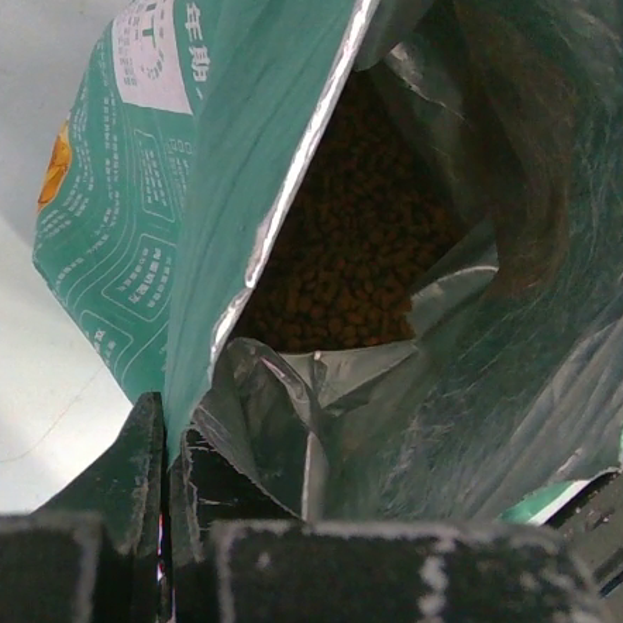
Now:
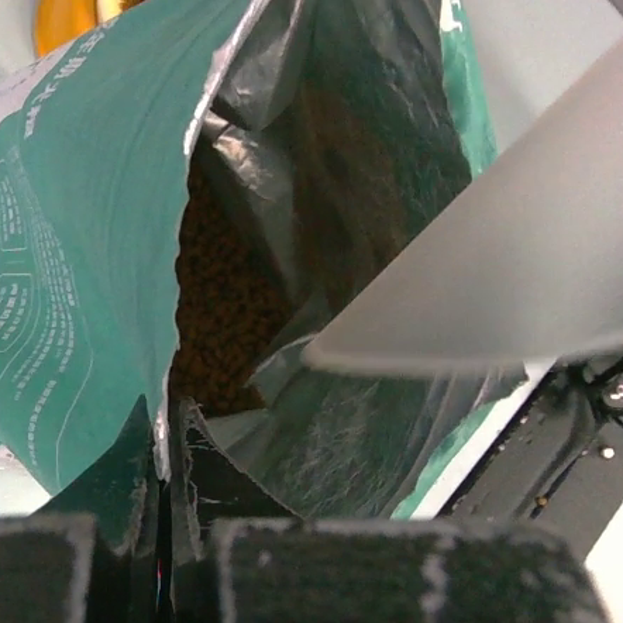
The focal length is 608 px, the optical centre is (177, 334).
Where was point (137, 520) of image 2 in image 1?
on the gripper
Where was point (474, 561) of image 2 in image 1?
on the gripper
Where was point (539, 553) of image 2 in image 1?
on the gripper
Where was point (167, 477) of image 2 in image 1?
on the gripper
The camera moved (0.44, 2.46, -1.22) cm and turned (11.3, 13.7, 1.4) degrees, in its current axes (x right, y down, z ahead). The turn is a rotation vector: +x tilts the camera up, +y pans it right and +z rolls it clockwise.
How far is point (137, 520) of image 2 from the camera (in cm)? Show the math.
Match in image 1: it moves with the camera, so can't triangulate
Estimated depth ~ 7.7 cm
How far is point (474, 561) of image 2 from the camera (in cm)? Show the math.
Match in image 1: it moves with the camera, so can't triangulate
Estimated depth ~ 3.3 cm
